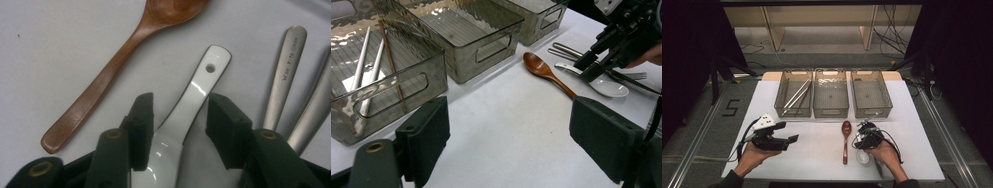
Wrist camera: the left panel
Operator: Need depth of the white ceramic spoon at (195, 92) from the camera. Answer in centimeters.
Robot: 10.5 centimeters.
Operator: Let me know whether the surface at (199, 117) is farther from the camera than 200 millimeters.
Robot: Nope.
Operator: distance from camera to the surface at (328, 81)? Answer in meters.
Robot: 0.103 meters.
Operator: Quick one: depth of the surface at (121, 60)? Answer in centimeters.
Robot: 11.5 centimeters.
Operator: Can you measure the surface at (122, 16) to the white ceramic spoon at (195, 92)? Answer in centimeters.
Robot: 8.1 centimeters.
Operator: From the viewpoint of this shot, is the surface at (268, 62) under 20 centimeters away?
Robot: Yep.
